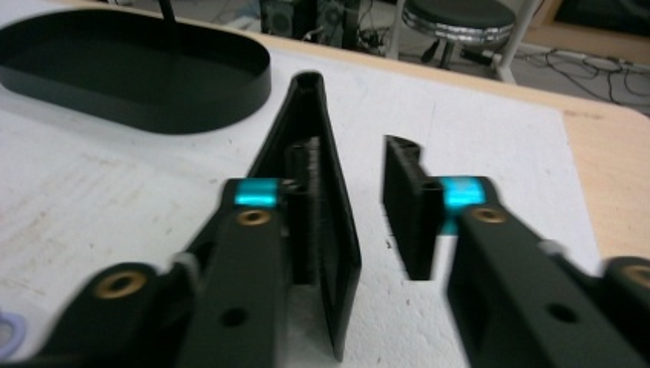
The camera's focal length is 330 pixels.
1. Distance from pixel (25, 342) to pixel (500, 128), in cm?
36.7 cm
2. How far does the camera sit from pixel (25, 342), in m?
0.162 m
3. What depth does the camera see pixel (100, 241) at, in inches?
8.0 in
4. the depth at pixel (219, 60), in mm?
376 mm
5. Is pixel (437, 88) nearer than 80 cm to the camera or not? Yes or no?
yes
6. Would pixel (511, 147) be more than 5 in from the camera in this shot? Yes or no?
yes
